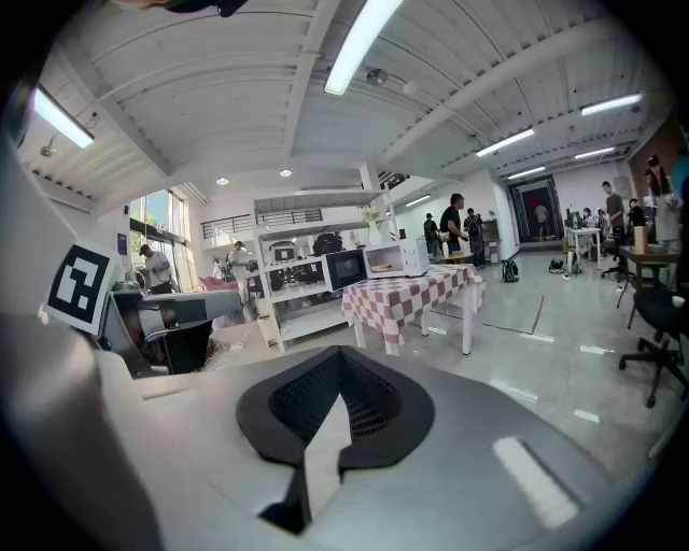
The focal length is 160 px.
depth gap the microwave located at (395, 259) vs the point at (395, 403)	123 centimetres
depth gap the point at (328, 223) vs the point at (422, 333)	44 centimetres
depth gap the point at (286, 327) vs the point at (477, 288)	110 centimetres
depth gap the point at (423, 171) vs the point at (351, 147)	91 centimetres
